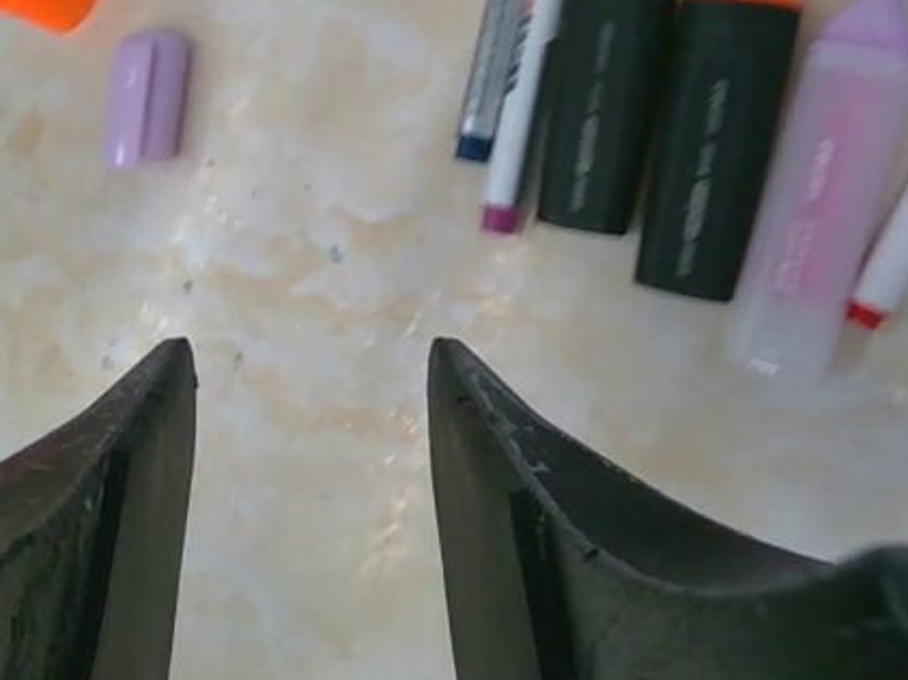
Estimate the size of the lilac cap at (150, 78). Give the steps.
Real size: about 4.2 cm
Edge pixels: (140, 163), (156, 30)
Apparent size = sqrt((156 - 140)^2 + (163 - 30)^2) = 134 px
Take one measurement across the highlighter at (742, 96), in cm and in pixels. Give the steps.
Real size: about 2.5 cm
Edge pixels: (672, 83), (780, 104)
Apparent size = sqrt((780 - 672)^2 + (104 - 83)^2) = 110 px
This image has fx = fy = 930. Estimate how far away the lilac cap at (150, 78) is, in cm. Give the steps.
Distance from the camera = focal length * real size / apparent size = 930 * 4.2 / 134 = 29.1 cm
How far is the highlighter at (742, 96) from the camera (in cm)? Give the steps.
Distance from the camera = focal length * real size / apparent size = 930 * 2.5 / 110 = 21.1 cm
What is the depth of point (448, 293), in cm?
26.5
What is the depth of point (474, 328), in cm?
26.2
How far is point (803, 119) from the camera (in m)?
0.22
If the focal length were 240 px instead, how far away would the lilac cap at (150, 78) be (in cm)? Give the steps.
Distance from the camera = focal length * real size / apparent size = 240 * 4.2 / 134 = 7.5 cm
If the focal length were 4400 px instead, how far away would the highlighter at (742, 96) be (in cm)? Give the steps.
Distance from the camera = focal length * real size / apparent size = 4400 * 2.5 / 110 = 100.0 cm
